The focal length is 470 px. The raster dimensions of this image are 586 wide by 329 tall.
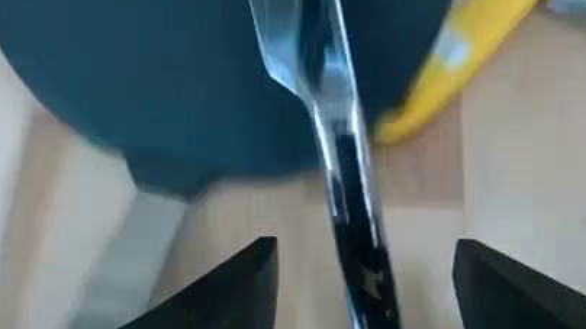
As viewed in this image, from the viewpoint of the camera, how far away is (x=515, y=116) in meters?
0.14

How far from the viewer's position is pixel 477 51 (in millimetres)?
135

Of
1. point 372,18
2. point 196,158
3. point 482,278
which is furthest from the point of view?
point 196,158

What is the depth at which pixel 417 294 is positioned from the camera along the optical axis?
0.12 meters

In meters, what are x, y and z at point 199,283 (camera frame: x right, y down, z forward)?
(-0.015, 0.020, 0.080)

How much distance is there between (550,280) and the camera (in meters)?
0.08

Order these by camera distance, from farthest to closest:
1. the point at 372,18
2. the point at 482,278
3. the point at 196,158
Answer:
the point at 196,158 > the point at 372,18 > the point at 482,278

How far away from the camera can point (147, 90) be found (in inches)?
5.02

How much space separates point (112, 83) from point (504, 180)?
0.11 m

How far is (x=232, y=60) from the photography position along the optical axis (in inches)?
4.87

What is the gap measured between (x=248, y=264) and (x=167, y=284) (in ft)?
0.18

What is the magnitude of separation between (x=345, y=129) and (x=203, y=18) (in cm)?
4.8

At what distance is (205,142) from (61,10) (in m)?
0.05

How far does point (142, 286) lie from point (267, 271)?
57 mm

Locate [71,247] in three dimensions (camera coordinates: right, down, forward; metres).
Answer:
(-0.062, 0.024, 0.137)

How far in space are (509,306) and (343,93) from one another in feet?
0.17

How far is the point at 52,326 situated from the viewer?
0.431 ft

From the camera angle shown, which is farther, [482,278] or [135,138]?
[135,138]

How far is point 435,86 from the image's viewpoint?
133mm

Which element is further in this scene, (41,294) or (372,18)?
(41,294)

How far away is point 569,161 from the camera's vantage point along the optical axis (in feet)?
0.43

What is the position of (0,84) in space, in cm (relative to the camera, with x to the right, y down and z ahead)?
(-9.2, -2.5, 15.5)
